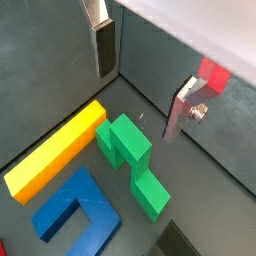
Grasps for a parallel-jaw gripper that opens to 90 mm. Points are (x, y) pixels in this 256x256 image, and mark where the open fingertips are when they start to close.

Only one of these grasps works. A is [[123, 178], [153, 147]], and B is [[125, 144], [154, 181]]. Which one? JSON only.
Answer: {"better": "A", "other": "finger_hits_object"}

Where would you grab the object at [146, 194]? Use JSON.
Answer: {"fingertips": [[104, 157], [158, 149]]}

